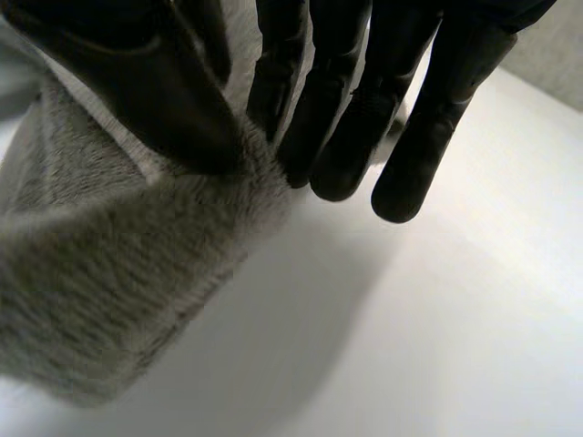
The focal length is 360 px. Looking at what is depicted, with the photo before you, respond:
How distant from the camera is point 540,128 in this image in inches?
19.01

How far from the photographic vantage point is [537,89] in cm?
60.5

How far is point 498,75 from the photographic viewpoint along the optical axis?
0.604 m

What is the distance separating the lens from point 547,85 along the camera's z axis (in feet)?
1.986

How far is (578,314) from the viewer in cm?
22.1

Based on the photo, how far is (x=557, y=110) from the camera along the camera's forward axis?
0.563m

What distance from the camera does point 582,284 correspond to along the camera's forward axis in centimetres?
24.0

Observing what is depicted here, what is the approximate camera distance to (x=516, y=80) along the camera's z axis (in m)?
0.606

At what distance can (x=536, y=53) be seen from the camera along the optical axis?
59.6 cm
